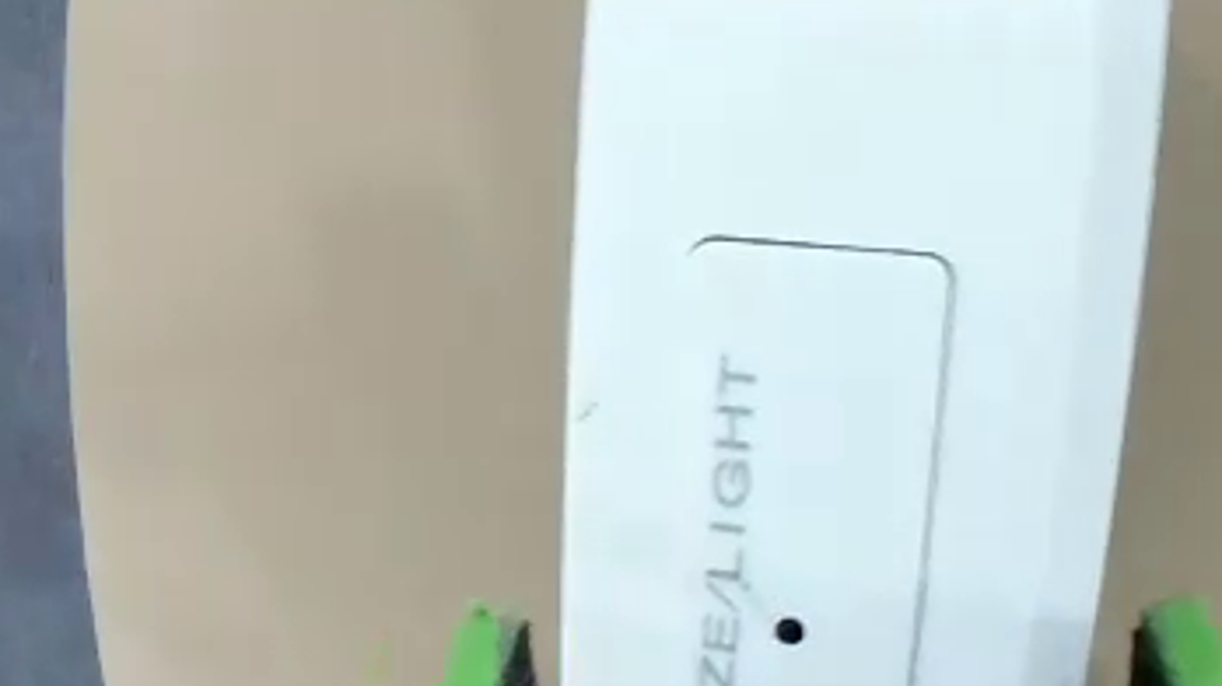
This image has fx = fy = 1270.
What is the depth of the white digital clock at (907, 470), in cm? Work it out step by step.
True size ~ 4.6 cm
Edges: (566, 448), (1115, 485)
Size in pixels = sqrt((1115 - 566)**2 + (485 - 448)**2) = 550 px
Depth = focal length * true size / size in pixels = 1270 * 4.6 / 550 = 10.6 cm
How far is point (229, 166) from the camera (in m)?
0.176
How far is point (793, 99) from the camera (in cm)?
9.8
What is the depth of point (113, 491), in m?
0.186
